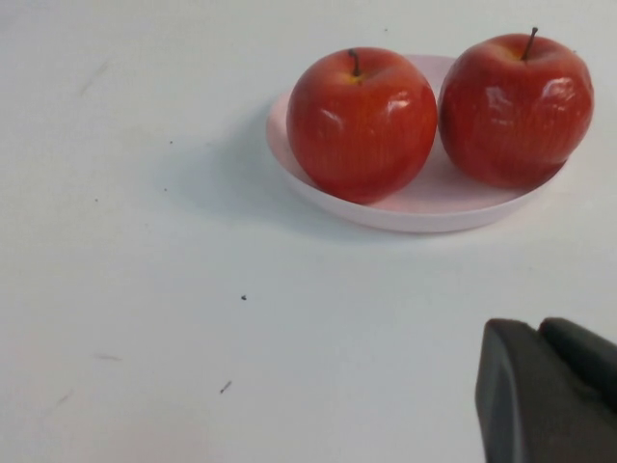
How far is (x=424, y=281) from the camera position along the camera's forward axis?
28.7cm

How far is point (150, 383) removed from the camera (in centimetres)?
25.4

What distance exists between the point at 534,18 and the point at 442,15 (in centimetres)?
7.8

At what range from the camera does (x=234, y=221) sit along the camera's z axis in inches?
13.05

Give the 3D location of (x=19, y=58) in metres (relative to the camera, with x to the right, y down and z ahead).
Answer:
(-0.250, -0.159, 0.514)

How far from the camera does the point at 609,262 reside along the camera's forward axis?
0.287 metres

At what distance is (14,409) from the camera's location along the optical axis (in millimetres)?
250

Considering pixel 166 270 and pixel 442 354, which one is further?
pixel 166 270

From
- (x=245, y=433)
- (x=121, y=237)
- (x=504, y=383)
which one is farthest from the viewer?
(x=121, y=237)

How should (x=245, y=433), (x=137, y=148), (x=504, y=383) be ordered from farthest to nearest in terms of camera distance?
(x=137, y=148), (x=245, y=433), (x=504, y=383)

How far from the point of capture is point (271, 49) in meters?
0.492

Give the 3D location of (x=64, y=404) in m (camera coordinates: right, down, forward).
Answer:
(-0.102, 0.070, 0.250)

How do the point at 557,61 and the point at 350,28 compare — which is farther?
the point at 350,28

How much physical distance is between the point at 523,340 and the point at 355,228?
22.3cm

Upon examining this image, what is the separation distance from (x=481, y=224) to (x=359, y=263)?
7.0 cm

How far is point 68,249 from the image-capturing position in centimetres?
32.3

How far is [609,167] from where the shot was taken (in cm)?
34.3

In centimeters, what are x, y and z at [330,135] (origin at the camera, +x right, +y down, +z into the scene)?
(1.2, -5.0, 28.1)

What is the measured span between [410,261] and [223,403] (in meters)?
0.118

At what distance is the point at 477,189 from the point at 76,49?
37.8 centimetres

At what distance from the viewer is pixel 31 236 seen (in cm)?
33.4

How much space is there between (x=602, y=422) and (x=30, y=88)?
0.493 m

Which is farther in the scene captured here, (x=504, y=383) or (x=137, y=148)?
(x=137, y=148)
